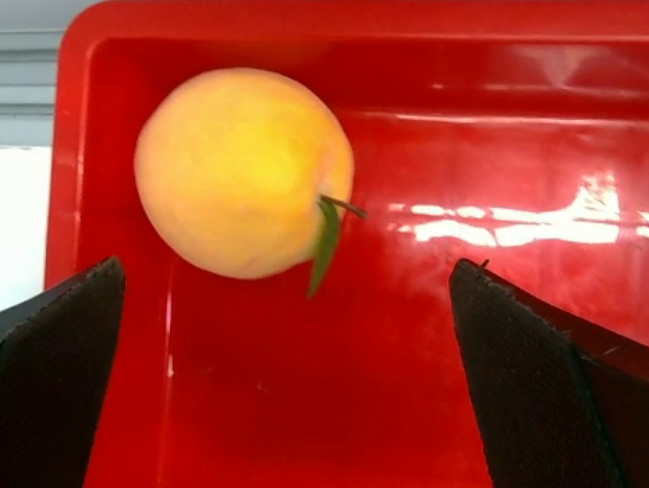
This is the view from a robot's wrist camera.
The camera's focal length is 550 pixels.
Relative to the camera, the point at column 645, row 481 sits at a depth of 0.072 metres.
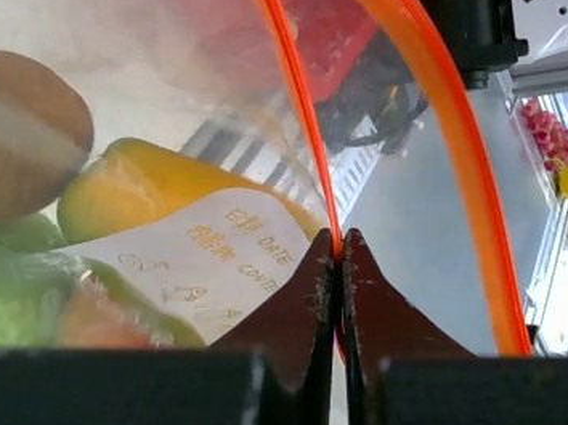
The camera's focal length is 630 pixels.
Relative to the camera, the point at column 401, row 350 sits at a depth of 0.081 metres.
